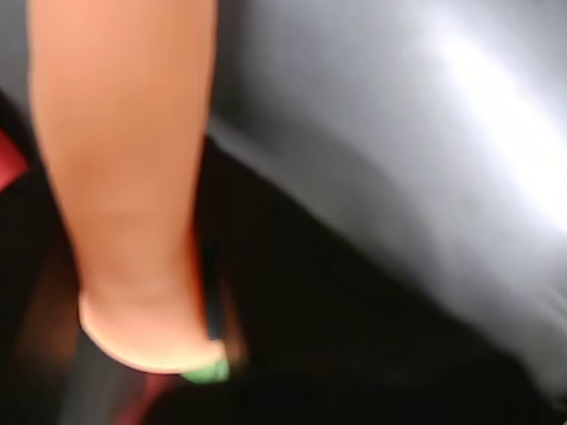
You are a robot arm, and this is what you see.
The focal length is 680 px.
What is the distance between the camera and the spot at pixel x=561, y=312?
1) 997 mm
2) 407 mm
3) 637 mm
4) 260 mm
4)

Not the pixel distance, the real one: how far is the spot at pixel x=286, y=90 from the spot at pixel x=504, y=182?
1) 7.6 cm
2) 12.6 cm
1)

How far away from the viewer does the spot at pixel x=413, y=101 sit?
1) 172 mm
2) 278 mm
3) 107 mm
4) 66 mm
1)

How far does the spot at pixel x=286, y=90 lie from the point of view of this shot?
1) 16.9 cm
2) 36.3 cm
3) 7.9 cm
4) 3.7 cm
1)

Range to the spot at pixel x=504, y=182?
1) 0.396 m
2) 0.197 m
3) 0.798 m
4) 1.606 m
2)

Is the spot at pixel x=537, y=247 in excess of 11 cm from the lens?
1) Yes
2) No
1)

